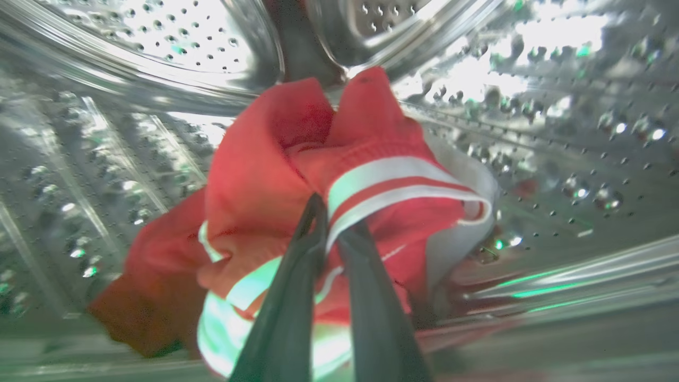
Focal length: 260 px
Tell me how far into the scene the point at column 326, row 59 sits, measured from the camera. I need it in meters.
0.299
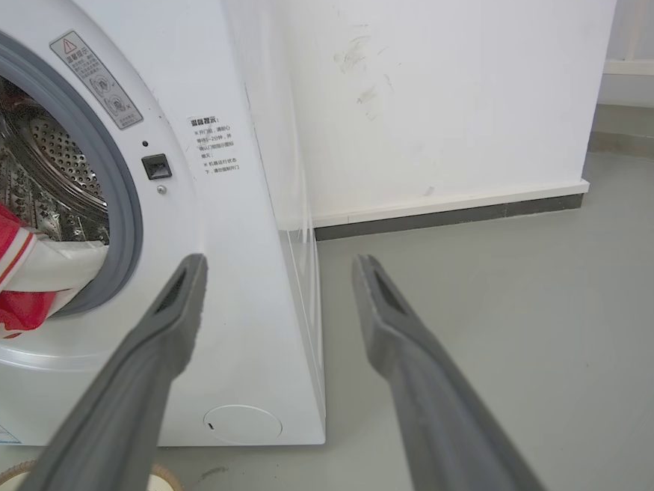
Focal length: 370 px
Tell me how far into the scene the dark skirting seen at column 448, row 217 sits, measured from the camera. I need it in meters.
1.039
